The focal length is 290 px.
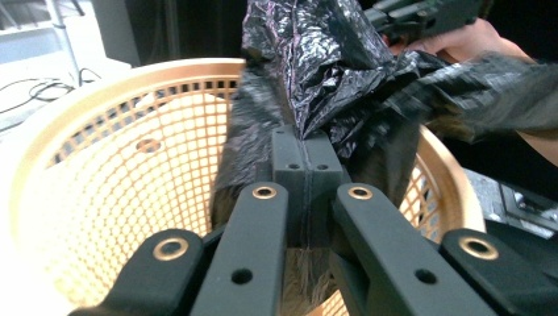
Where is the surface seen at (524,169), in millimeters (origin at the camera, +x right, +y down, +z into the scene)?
(1148, 51, 1326)

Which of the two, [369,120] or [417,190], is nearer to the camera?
[369,120]

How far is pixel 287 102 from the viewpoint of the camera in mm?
129

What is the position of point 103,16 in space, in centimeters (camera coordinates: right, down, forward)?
(-110.5, -89.1, 178.0)

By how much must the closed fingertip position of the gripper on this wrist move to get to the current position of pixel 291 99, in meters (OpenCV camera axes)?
(0.001, -0.021, 0.018)

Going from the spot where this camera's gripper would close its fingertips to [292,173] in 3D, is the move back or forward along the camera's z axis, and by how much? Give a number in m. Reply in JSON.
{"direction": "back", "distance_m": 0.019}

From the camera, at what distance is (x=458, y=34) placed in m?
0.257

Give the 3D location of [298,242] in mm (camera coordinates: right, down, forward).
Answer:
(6, 29, 96)

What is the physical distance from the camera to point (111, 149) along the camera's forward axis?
8.97 inches

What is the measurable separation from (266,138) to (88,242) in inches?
5.88

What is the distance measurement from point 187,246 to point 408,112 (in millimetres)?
106

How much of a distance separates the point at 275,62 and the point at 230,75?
0.146m

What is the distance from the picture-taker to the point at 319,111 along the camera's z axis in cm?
12.2

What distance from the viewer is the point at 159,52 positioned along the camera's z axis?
1.729m

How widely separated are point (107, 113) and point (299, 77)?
0.168 meters

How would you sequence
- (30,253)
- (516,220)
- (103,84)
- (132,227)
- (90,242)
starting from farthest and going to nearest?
1. (516,220)
2. (132,227)
3. (103,84)
4. (90,242)
5. (30,253)

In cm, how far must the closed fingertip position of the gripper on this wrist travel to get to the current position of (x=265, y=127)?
3.8

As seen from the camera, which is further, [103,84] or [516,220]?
[516,220]

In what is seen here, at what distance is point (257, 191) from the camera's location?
79 millimetres

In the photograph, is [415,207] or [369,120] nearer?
[369,120]

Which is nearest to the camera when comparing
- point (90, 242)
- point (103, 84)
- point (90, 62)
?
point (90, 242)

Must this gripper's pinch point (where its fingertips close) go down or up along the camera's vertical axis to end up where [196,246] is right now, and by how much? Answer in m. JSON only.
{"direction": "down", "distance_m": 0.023}

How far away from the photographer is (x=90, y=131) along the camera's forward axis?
0.206m

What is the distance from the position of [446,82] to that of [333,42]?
2.12 inches

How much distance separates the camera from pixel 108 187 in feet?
0.745

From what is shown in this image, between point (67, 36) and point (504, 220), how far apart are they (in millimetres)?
2642

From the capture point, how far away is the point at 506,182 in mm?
1406
